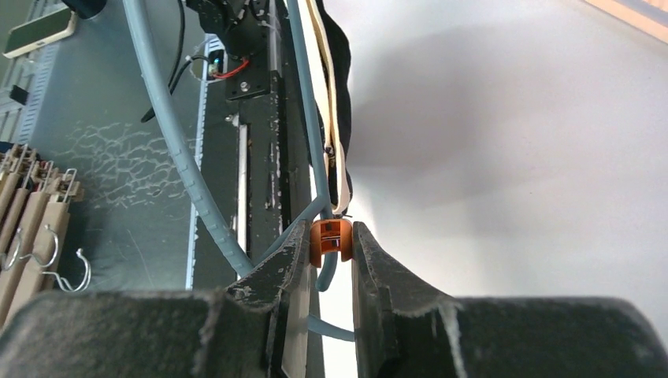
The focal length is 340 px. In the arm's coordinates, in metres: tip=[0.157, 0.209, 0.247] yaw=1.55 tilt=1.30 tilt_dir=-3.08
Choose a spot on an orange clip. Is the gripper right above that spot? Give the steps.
Orange clip: pixel (330, 230)
Where the gripper would land: (395, 288)
Error right in the image: about 0.005 m, ignoring height (the point only appears left of the landing spot because of the viewpoint)
Error up in the image: about -0.007 m, ignoring height (the point only appears above the landing spot because of the viewpoint)
Image right, in the arm's axes = (cos(yaw), sin(yaw)) = (cos(1.55), sin(1.55)) = (0.021, 1.000)
Image up, in the arm's axes = (-sin(yaw), cos(yaw)) = (-1.000, 0.021)
Move = error right * image right + error up * image up = 0.005 * (0.021, 1.000) + (-0.007) * (-1.000, 0.021) = (0.007, 0.005) m
New position = tip + move = (0.157, 0.209) + (0.007, 0.005) = (0.164, 0.214) m
Distance to move = sqrt(0.007^2 + 0.005^2) = 0.009 m
Lined up (within 0.02 m)? 0.009 < 0.02, so yes
